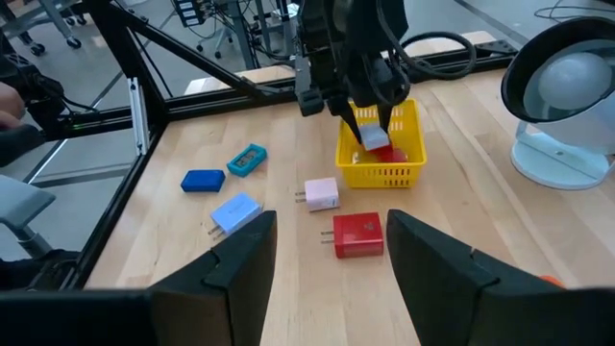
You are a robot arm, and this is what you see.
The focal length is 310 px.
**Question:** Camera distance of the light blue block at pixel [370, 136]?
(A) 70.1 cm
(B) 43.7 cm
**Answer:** (B)

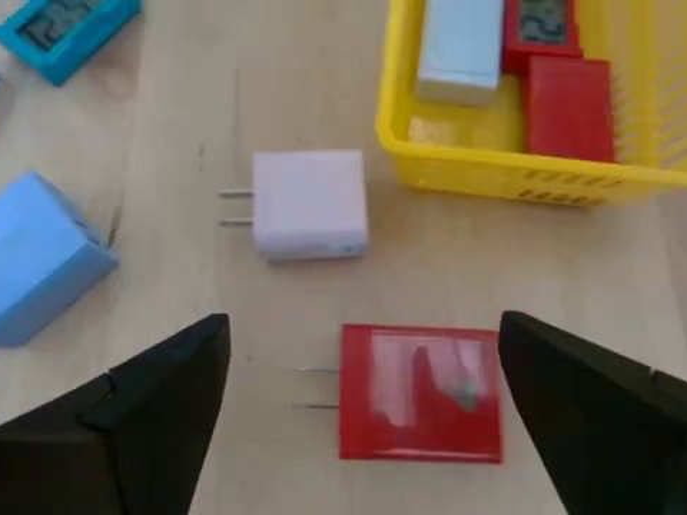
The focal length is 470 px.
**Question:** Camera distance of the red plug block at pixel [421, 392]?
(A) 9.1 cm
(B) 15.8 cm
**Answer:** (B)

